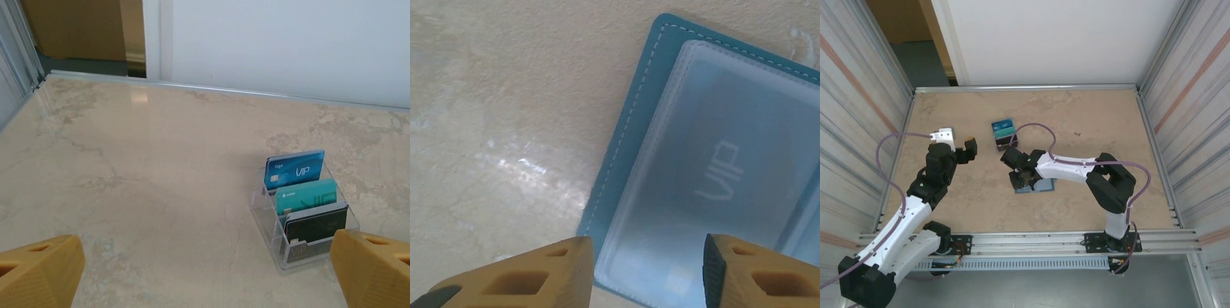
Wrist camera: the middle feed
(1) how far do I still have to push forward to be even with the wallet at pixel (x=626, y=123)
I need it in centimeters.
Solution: Around 3.6 centimeters to go.
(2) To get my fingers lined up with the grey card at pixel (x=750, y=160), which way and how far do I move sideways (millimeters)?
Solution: 33 millimeters to the right, more or less.
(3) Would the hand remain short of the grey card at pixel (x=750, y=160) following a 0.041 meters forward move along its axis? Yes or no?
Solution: No.
